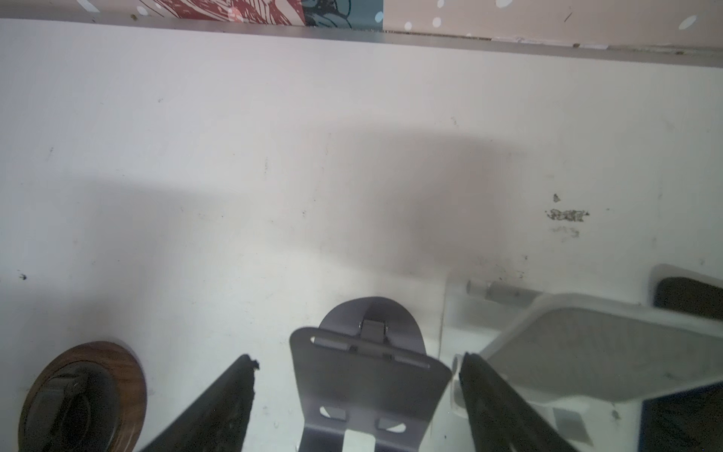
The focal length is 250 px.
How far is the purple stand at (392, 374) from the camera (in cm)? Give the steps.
True size ≈ 6.2 cm
Endpoints: (295, 374), (452, 374)
Size in pixels = 452 - 295 = 157 px
Depth = focal length * true size / size in pixels = 250 * 6.2 / 157 = 9.9 cm
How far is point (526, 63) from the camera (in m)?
0.235
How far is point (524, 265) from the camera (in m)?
0.194
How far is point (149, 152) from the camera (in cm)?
24.2
